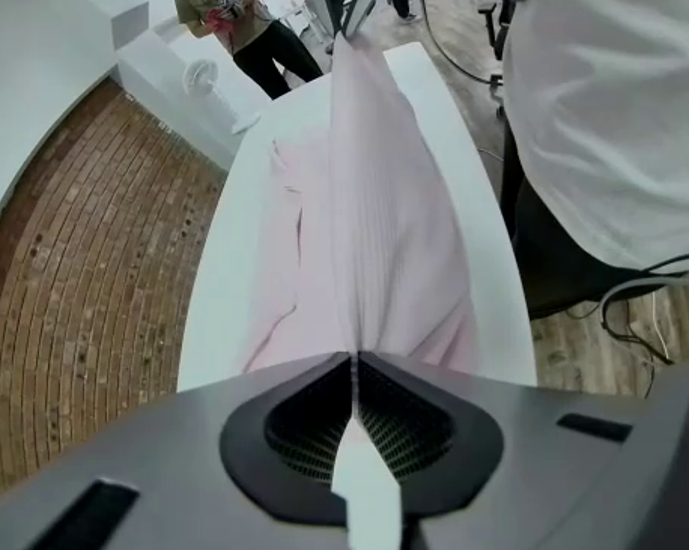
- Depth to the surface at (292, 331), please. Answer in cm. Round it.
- 31 cm
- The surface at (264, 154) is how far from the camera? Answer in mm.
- 512 mm
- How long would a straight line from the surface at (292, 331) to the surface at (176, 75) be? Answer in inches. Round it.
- 75 in
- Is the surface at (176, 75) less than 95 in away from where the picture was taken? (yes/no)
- yes
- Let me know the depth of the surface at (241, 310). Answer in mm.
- 364 mm
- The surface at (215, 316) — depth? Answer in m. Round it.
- 0.39 m
